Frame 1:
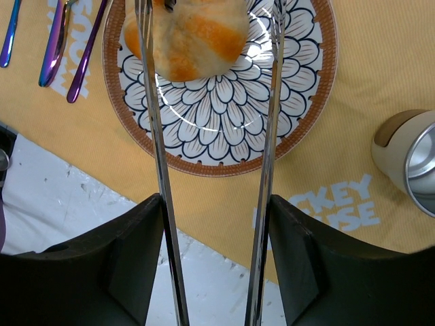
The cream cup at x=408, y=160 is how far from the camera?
0.173 meters.
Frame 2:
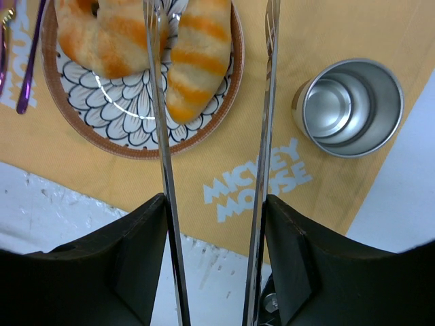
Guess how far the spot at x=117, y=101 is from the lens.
I'd estimate 0.297 meters.
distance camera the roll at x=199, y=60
The roll at x=199, y=60 sits about 0.232 meters away.
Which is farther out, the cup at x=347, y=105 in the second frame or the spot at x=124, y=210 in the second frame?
Farther: the spot at x=124, y=210 in the second frame
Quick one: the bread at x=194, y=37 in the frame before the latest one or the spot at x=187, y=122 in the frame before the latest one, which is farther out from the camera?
Probably the spot at x=187, y=122 in the frame before the latest one.
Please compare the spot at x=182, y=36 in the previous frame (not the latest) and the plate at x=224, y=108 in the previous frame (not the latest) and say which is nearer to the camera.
The spot at x=182, y=36 in the previous frame (not the latest) is nearer the lens.
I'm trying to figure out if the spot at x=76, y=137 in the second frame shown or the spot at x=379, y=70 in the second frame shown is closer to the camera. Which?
Should be the spot at x=379, y=70 in the second frame shown.
